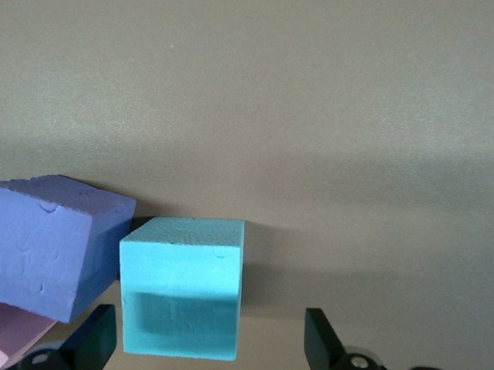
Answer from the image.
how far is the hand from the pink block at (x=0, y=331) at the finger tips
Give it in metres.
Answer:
Roughly 0.120 metres
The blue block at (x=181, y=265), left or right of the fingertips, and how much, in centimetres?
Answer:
Left by 1.3 centimetres
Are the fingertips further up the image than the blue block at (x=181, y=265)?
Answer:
No
